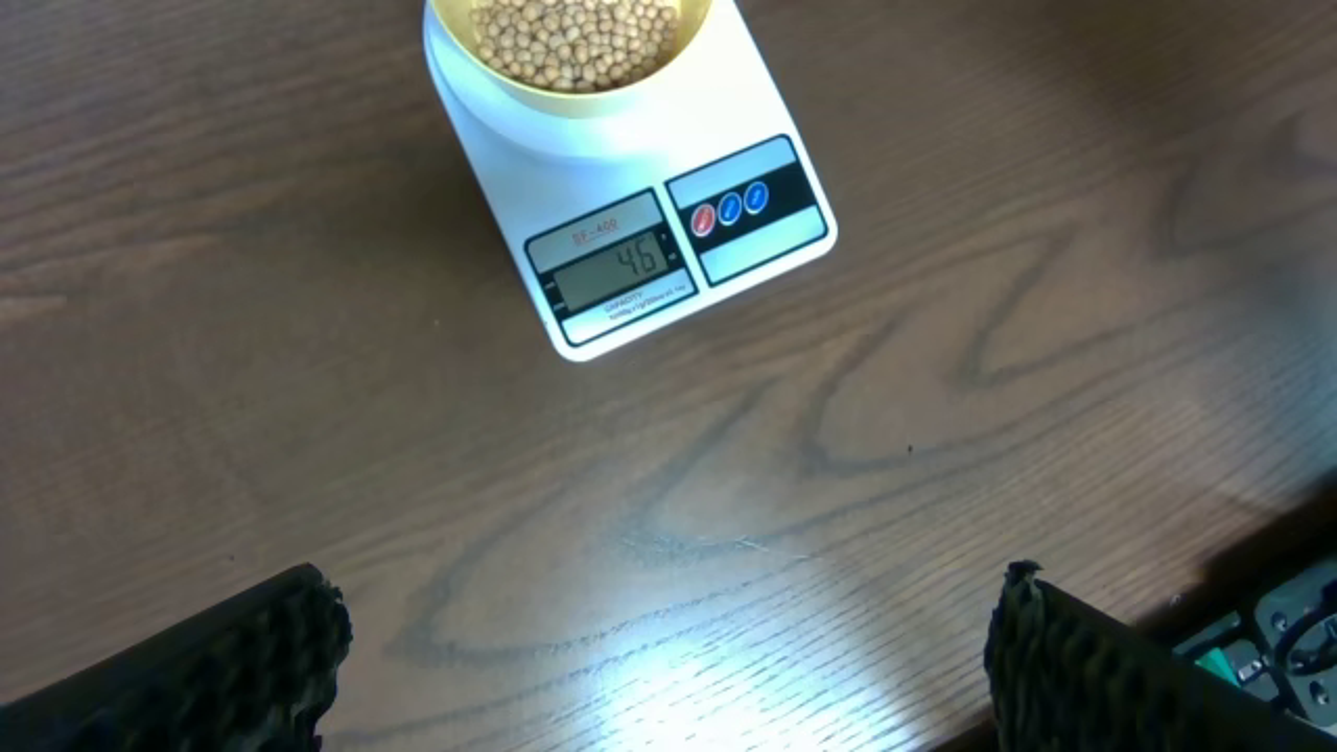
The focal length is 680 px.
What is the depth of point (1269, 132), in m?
0.387
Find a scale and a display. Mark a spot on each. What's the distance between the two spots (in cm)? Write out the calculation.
Scale: pixel (657, 199), depth ≈ 32.4 cm
Display: pixel (629, 262), depth ≈ 32.3 cm
Difference across the image ≈ 3.3 cm
Depth difference = 32.4 - 32.3 = 0.1 cm
Distance = √(difference across the image² + depth difference²) = √(3.3² + 0.1²) = 3.3 cm
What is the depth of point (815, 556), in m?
0.335
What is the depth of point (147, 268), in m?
0.317
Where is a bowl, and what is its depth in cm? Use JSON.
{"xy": [558, 103], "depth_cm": 26.9}
